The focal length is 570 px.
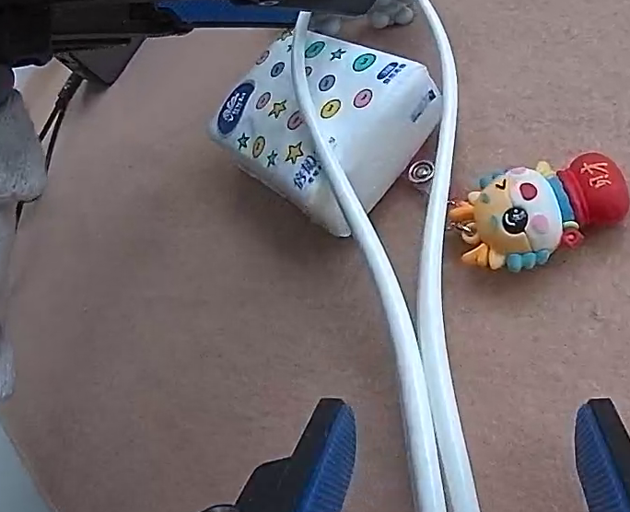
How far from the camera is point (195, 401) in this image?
19.3cm

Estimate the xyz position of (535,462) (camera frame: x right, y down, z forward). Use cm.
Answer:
(5.4, 5.3, 12.9)

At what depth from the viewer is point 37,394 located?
24.7cm

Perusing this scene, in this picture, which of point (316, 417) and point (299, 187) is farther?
point (299, 187)

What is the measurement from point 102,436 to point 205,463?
0.059m

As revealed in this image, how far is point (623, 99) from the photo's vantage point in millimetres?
152

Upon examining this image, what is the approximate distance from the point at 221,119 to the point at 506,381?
0.130 metres

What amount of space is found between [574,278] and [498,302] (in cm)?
2.2

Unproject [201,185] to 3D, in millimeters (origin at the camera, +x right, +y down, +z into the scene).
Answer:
(-48, -29, 232)

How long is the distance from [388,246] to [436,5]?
0.104m

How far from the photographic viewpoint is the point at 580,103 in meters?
0.159

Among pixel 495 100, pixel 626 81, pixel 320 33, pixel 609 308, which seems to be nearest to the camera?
pixel 609 308

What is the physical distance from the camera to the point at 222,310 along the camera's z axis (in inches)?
7.89

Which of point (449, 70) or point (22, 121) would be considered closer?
point (22, 121)

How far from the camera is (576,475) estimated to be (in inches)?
4.82

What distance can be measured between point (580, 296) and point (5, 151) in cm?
14.8

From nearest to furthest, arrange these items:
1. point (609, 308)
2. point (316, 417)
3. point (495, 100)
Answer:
point (316, 417), point (609, 308), point (495, 100)

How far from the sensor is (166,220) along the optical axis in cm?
23.6

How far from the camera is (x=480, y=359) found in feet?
0.482

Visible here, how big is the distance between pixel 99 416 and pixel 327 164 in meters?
0.143

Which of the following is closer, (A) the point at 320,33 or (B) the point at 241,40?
(A) the point at 320,33

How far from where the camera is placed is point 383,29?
21.4 centimetres

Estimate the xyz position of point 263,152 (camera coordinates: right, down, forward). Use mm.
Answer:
(-17, -32, 177)
